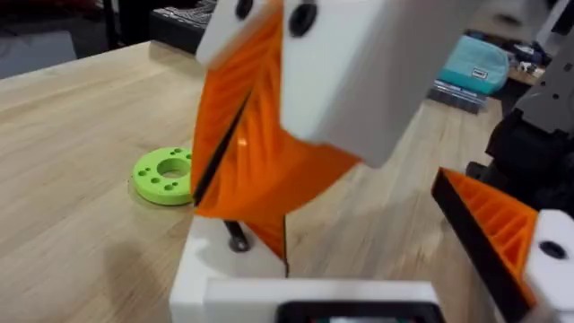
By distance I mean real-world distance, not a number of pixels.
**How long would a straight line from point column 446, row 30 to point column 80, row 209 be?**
Around 36.8 cm.

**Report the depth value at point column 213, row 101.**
Around 15.1 cm.

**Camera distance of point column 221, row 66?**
Around 14.9 cm.

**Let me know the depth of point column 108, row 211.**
Around 34.6 cm.

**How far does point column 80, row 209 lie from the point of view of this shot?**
Around 34.1 cm.

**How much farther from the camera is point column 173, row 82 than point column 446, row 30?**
Around 50.7 cm.

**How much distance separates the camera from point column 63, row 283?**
Around 27.7 cm.

